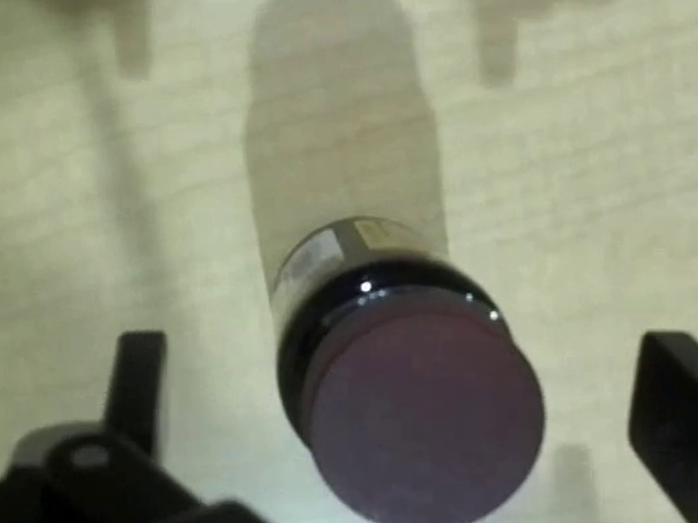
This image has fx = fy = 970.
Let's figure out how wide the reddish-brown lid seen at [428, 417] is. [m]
Best guess: 0.038 m.
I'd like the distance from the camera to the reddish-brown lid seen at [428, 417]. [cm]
I'd say 16.1 cm.
